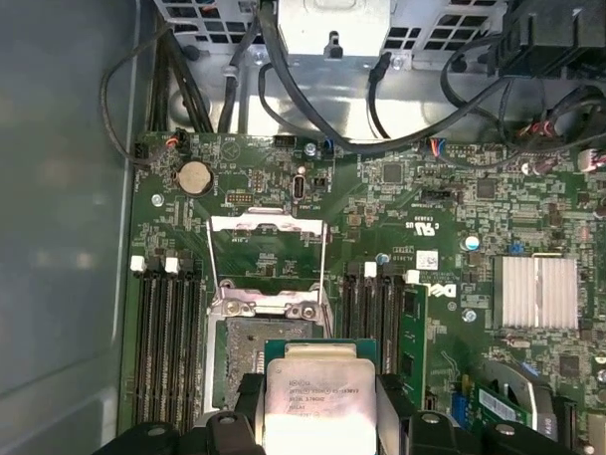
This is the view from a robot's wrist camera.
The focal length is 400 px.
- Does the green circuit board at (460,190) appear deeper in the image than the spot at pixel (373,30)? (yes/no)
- yes
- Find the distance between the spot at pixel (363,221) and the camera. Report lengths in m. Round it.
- Its depth is about 0.25m.
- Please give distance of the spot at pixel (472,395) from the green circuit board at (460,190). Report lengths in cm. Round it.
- That's roughly 12cm.
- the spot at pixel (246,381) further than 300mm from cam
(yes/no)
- no
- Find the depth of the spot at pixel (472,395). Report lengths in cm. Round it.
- Approximately 22cm.
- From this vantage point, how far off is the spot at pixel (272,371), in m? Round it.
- Its depth is about 0.15m.
